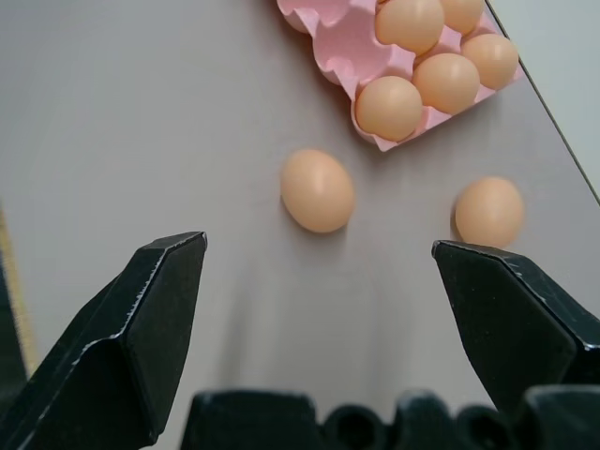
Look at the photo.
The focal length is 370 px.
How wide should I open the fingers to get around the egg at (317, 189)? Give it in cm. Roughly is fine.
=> Approximately 4 cm.
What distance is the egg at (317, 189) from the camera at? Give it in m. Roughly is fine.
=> Approximately 0.19 m.
